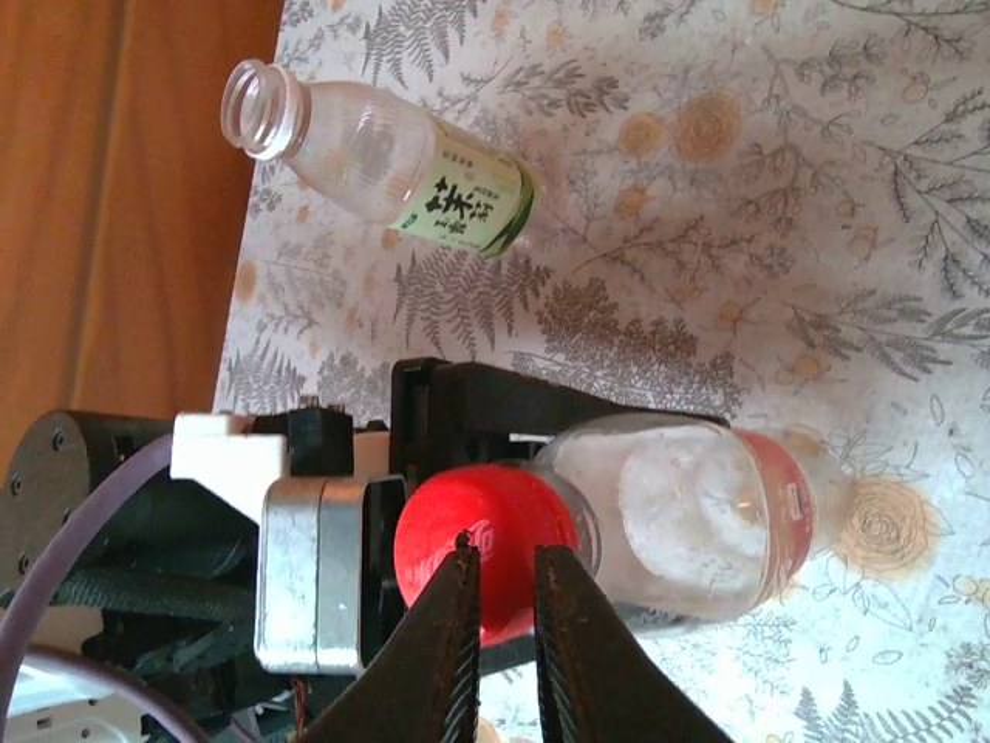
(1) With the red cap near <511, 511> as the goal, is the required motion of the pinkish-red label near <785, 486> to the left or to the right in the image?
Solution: Left.
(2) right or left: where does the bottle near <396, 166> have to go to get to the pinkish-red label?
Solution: Right.
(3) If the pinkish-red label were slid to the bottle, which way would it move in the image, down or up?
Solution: Up.
